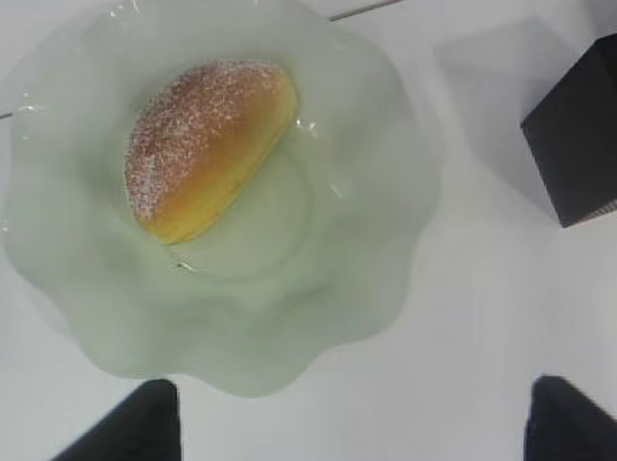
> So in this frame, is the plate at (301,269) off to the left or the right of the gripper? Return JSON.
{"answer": "left"}
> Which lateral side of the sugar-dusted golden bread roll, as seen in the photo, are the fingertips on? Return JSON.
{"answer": "right"}
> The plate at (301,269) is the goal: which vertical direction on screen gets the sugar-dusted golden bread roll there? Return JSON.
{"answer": "down"}
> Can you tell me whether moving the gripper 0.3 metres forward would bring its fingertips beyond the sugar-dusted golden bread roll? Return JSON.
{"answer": true}
